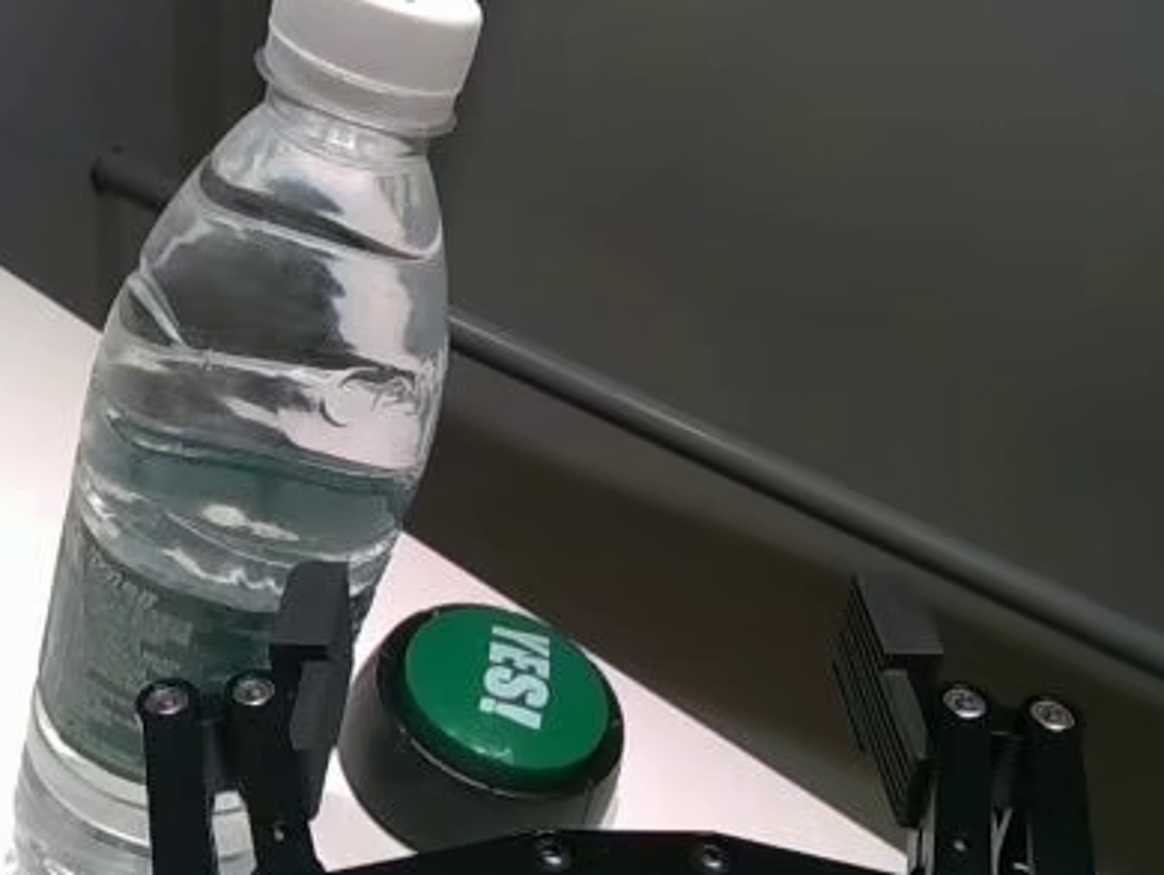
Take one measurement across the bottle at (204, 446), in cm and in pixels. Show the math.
Actual size ~ 5.9 cm
Opposite edges: (85, 410), (410, 508)
Apparent size = sqrt((410 - 85)**2 + (508 - 410)**2) = 339 px
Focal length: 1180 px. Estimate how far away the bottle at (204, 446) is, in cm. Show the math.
Depth = focal length * actual size / apparent size = 1180 * 5.9 / 339 = 20.5 cm
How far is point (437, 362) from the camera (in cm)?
20.8
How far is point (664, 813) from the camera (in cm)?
36.4
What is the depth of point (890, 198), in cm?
73.1
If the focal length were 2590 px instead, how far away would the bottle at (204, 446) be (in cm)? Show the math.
Depth = focal length * actual size / apparent size = 2590 * 5.9 / 339 = 45.1 cm
